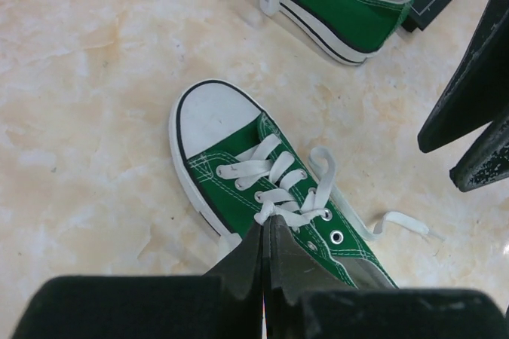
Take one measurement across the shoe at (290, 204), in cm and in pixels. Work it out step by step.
Real size ≈ 19.4 cm
Edges: (169, 122), (385, 270)
Size in the image = √((385 − 169)² + (270 − 122)²) = 262 px
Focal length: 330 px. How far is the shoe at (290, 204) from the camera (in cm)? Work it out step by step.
Depth = focal length × real size / size in the image = 330 × 19.4 / 262 = 24.4 cm
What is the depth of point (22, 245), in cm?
23.0
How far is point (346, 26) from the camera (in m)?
0.311
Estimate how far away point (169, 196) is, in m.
0.265
